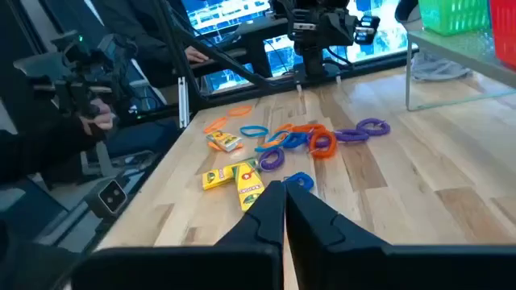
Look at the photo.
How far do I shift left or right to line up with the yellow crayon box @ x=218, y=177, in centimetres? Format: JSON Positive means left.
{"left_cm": 8.6}

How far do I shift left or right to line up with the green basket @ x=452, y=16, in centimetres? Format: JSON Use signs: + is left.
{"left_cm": -23.0}

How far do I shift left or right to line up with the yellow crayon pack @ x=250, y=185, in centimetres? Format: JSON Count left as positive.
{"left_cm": 3.0}

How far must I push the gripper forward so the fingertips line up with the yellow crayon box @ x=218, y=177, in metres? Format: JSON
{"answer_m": 0.281}

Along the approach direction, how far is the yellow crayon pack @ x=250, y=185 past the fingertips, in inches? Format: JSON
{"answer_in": 9.1}

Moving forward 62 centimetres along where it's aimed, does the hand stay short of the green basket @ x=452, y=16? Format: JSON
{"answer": false}

